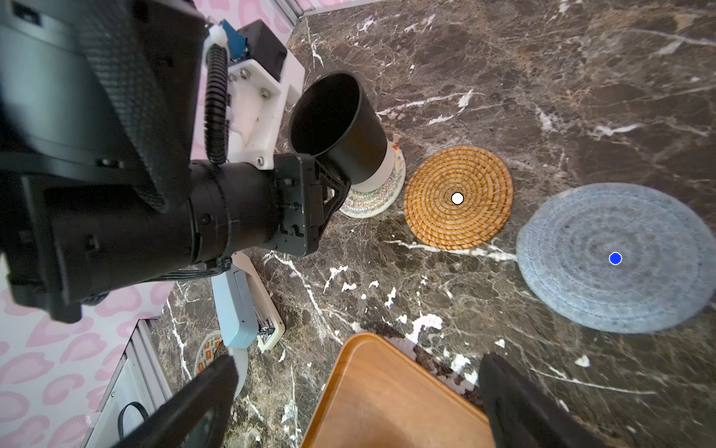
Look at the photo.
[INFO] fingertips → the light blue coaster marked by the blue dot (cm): 21.4
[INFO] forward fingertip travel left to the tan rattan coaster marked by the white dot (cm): 17.8
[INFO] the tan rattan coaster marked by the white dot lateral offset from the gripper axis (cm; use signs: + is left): -10.7
